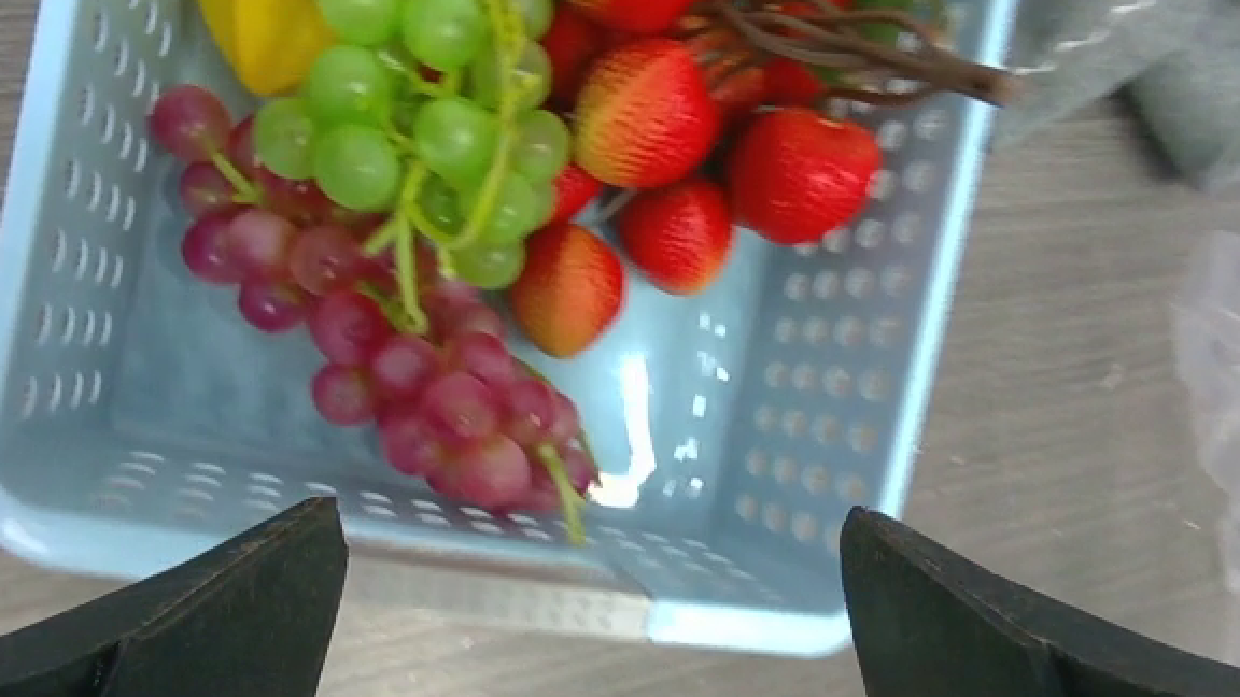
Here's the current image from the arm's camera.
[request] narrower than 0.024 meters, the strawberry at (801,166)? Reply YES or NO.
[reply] NO
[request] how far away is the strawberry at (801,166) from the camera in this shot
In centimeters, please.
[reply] I'd say 22.1 centimeters.
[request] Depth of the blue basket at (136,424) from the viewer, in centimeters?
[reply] 23.3 centimeters or so.
